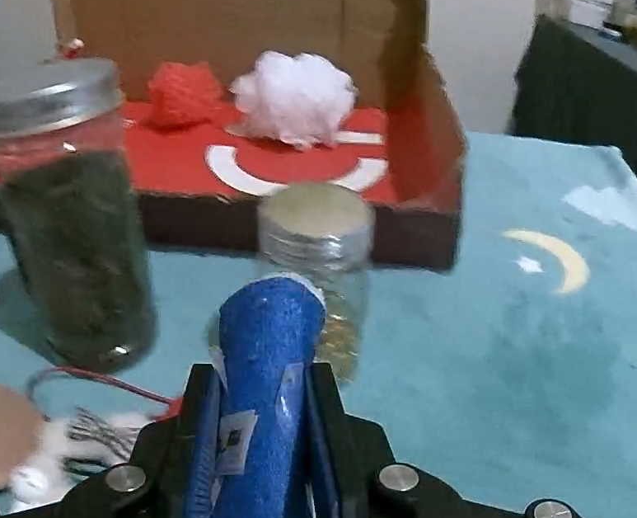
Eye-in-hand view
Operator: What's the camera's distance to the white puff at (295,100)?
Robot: The camera is 37.6 cm from the white puff at (295,100).
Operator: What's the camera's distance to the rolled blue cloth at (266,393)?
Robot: The camera is 10.6 cm from the rolled blue cloth at (266,393).
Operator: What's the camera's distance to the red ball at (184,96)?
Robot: The camera is 39.8 cm from the red ball at (184,96).
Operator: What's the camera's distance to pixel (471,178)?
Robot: The camera is 38.2 cm from pixel (471,178).
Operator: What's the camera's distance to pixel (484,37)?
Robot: The camera is 119.3 cm from pixel (484,37).
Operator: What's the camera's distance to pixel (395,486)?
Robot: The camera is 7.4 cm from pixel (395,486).
